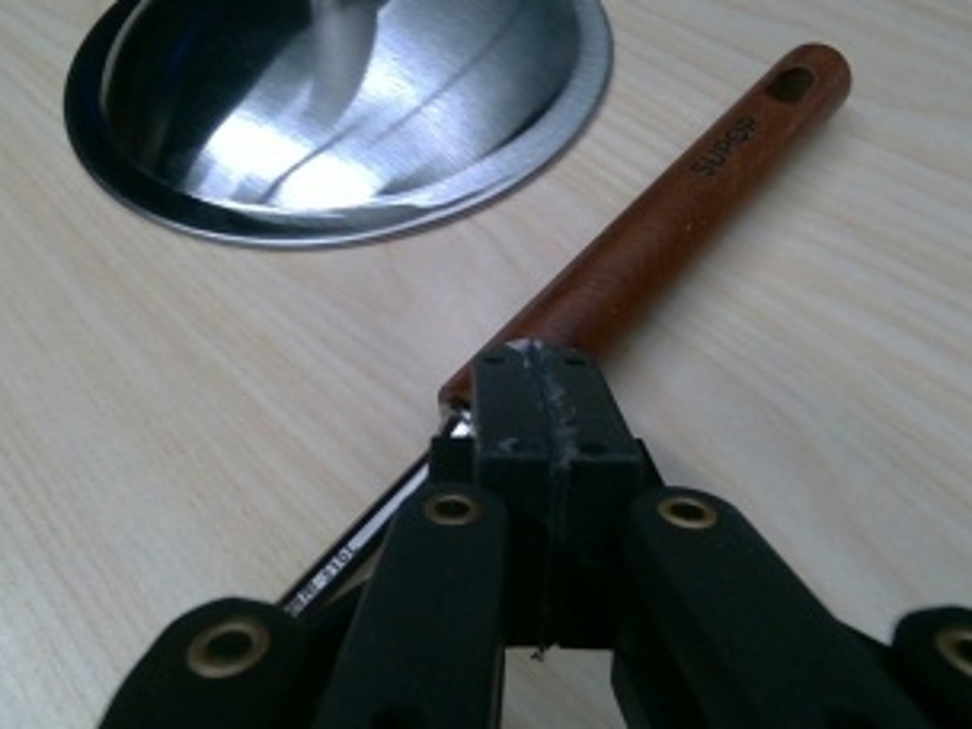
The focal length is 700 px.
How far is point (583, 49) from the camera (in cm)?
18.3
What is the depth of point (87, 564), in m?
0.117
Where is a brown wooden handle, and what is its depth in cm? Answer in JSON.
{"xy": [589, 305], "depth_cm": 11.0}
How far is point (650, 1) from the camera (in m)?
0.198
